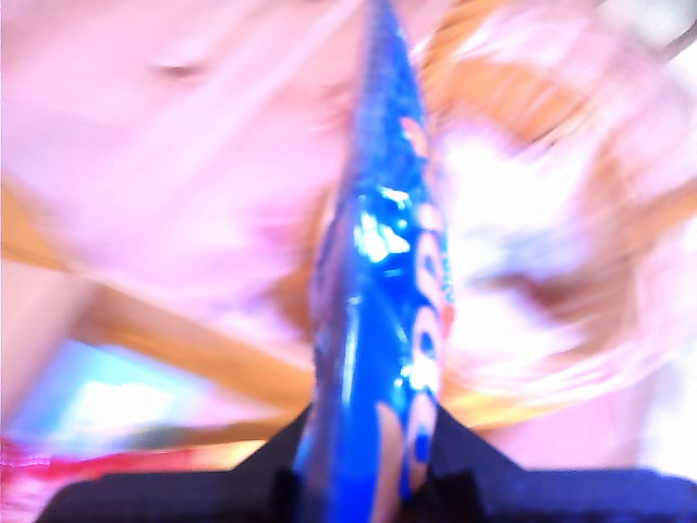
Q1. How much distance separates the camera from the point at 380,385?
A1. ~7.2 cm.

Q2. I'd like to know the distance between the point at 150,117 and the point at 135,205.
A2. ~7.0 cm.

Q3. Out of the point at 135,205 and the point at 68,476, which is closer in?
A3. The point at 68,476.

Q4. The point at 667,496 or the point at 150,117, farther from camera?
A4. The point at 150,117.

